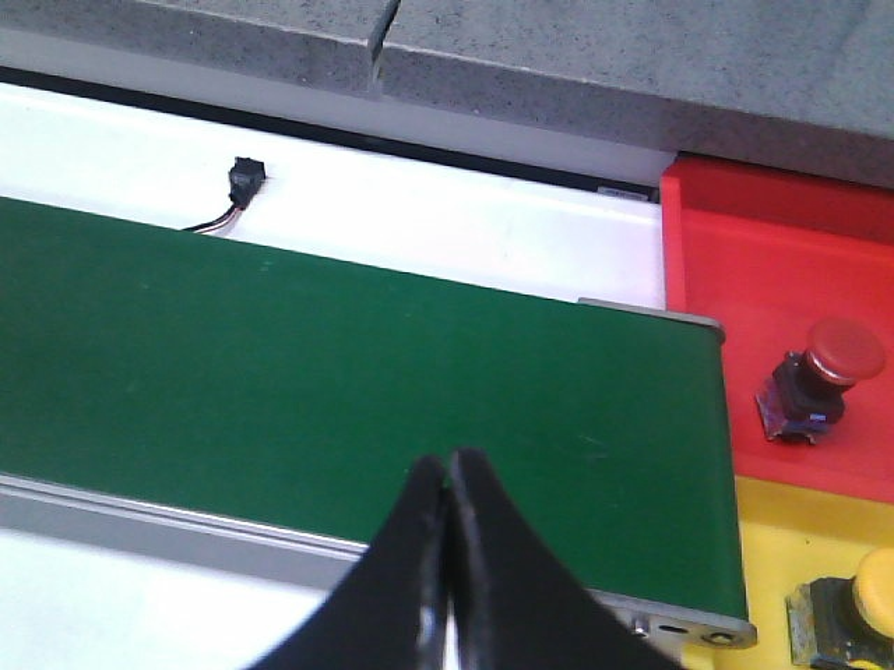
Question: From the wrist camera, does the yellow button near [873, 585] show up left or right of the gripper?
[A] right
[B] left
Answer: [A] right

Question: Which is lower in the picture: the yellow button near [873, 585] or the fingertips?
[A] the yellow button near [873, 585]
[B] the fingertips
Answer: [A] the yellow button near [873, 585]

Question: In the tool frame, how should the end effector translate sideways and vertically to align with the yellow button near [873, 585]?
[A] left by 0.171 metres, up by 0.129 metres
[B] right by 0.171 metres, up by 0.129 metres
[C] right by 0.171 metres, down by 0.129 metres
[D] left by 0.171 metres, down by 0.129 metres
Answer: [C] right by 0.171 metres, down by 0.129 metres

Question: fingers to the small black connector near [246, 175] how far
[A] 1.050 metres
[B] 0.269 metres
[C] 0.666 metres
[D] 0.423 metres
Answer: [D] 0.423 metres

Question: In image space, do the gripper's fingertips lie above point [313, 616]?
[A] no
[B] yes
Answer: [B] yes

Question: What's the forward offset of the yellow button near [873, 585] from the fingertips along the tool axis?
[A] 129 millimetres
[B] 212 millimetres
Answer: [A] 129 millimetres

